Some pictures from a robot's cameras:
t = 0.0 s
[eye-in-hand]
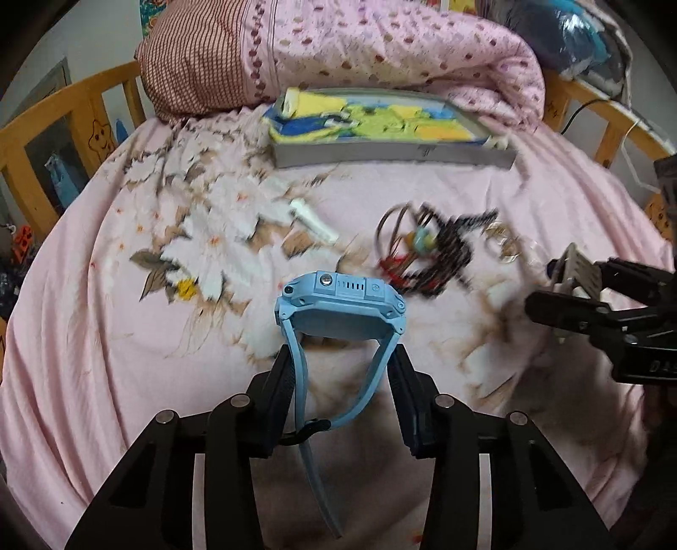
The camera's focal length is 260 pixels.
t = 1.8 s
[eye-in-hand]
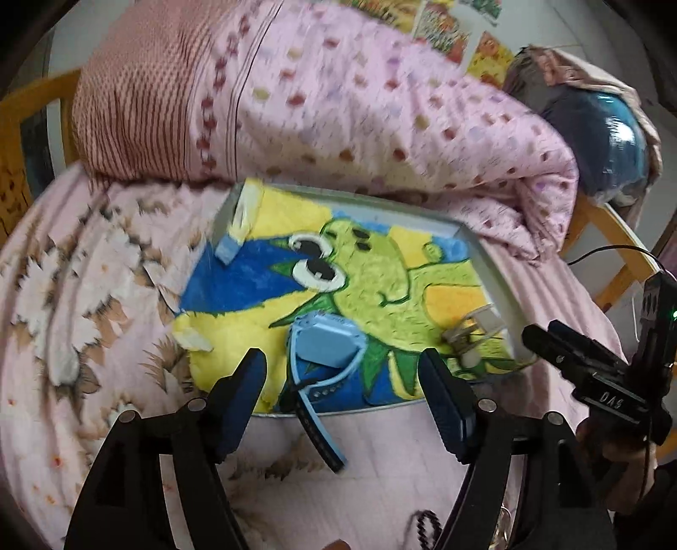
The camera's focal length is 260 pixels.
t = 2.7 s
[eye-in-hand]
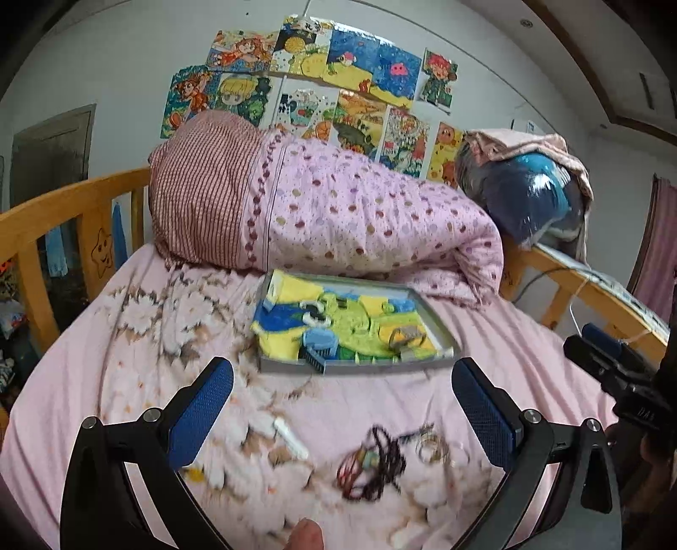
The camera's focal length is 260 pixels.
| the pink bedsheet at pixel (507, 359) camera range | 0.443 meters |
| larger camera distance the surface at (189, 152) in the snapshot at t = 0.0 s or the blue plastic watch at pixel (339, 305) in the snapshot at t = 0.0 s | the surface at (189, 152) in the snapshot at t = 0.0 s |
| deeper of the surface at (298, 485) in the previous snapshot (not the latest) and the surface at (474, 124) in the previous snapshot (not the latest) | the surface at (474, 124) in the previous snapshot (not the latest) |
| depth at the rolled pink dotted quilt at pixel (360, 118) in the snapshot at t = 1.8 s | 0.243 meters |
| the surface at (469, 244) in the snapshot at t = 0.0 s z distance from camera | 0.204 meters |
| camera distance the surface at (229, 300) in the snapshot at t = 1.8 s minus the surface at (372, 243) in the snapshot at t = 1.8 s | -0.111 meters |
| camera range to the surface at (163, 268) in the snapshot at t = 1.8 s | 0.207 meters |
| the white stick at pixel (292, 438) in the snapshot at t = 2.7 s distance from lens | 0.253 meters |
